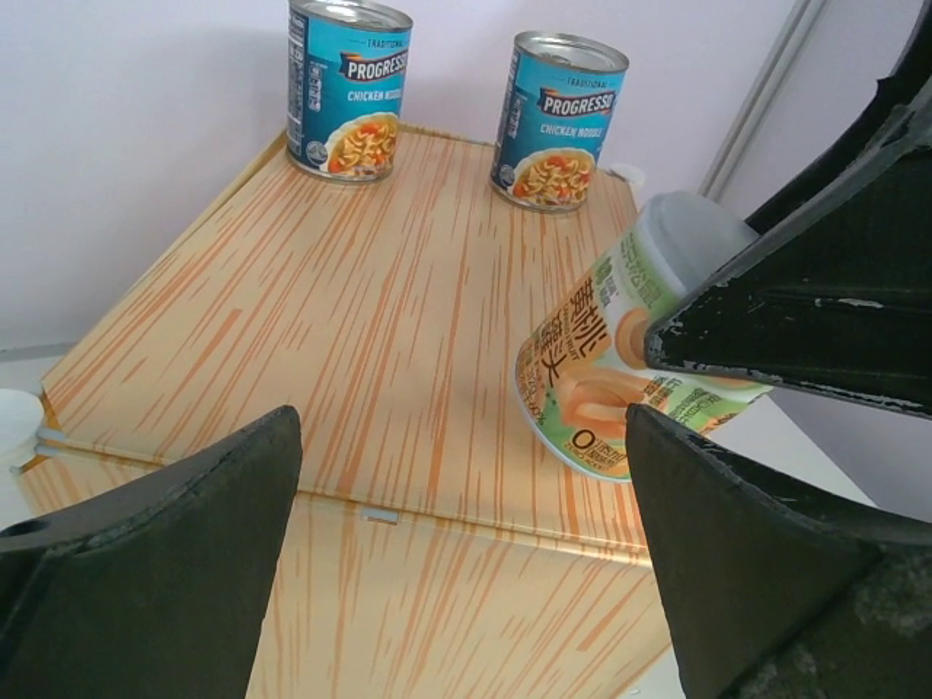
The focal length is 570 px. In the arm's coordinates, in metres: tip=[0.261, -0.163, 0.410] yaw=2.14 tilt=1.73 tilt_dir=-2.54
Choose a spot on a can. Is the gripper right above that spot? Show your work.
Can: at (347, 44)
Spot straight below the gripper: (414, 573)
Error right in the picture: about -0.080 m
Error up in the picture: about 0.313 m
Picture right, in the arm's axes = (cos(yaw), sin(yaw)) = (cos(2.14), sin(2.14)) = (-0.539, 0.842)
Picture up, in the arm's axes = (-sin(yaw), cos(yaw)) = (-0.842, -0.539)
Move = error right * picture right + error up * picture up = -0.080 * (-0.539, 0.842) + 0.313 * (-0.842, -0.539) = (-0.220, -0.236) m
Target = tip + move = (0.261, -0.163) + (-0.220, -0.236) = (0.041, -0.399) m
Distance to move = sqrt((-0.220)^2 + (-0.236)^2) = 0.323 m
Lined up (within 0.02 m)? 0.323 >= 0.02, so no
